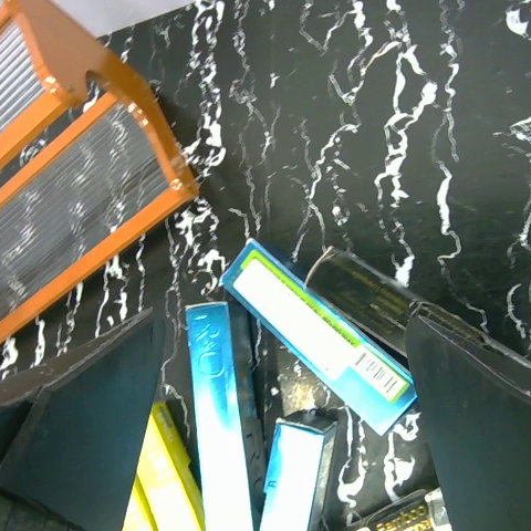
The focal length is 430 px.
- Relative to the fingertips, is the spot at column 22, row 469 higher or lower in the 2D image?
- Lower
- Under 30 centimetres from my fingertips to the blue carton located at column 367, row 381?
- Yes
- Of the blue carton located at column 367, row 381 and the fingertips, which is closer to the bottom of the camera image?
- The blue carton located at column 367, row 381
